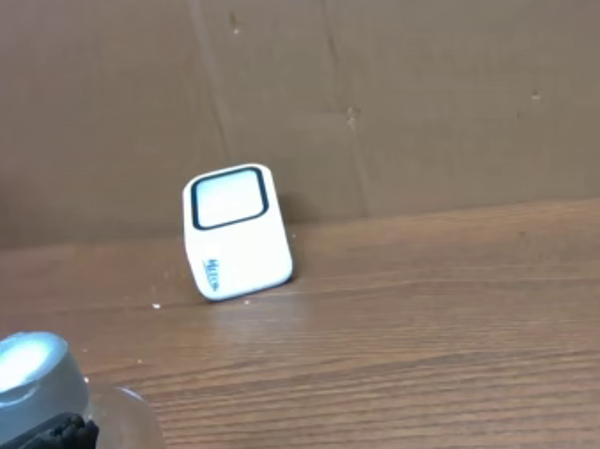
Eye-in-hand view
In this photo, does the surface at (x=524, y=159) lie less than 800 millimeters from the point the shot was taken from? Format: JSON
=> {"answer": true}
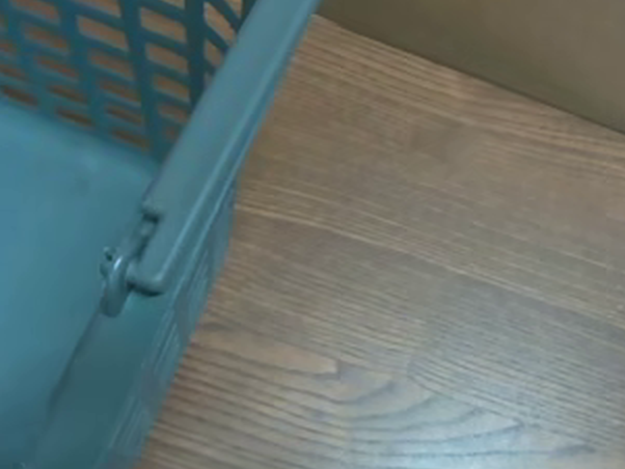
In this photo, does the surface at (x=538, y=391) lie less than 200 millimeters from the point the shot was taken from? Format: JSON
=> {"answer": false}
